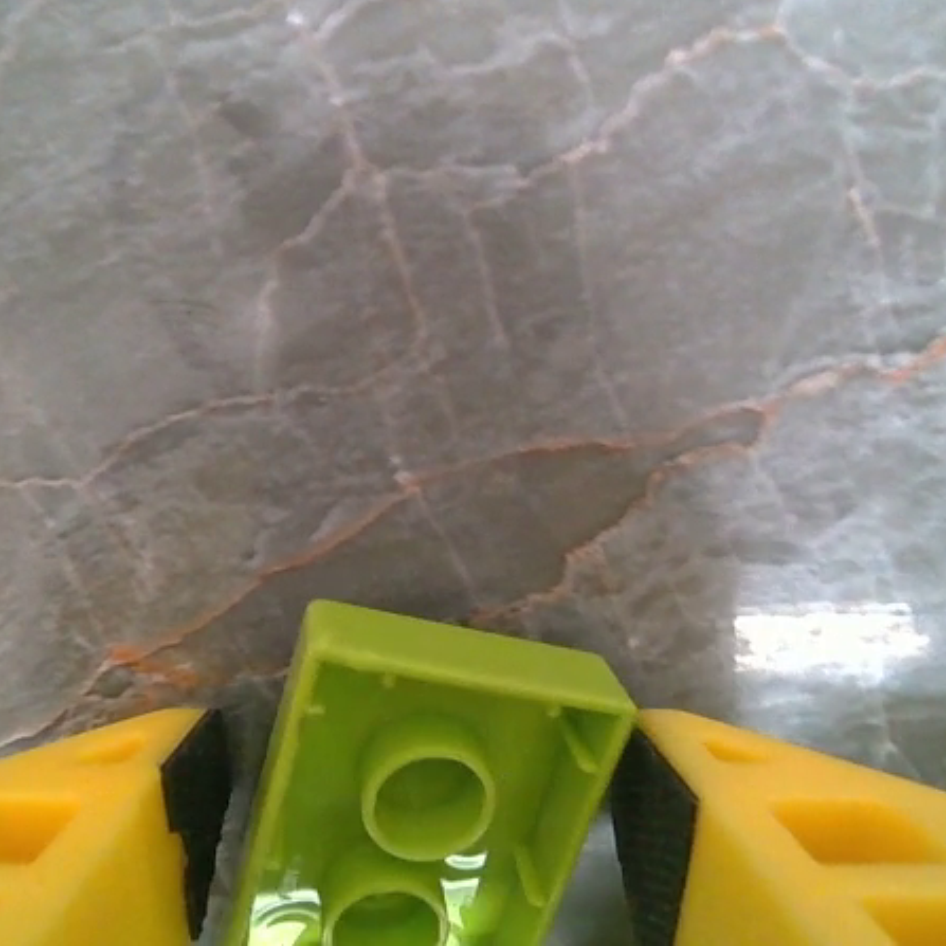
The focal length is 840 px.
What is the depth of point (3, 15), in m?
0.074
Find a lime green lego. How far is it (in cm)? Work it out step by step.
Location: (441, 765)
Edges: (266, 769), (583, 834)
Apparent span = √((583 − 266)² + (834 − 769)²) = 324 px
True span ≈ 3.2 cm
Distance from the camera = focal length × true span / apparent span = 840 × 3.2 / 324 = 8.3 cm
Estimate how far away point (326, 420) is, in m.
0.084
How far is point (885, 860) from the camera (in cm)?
6.8
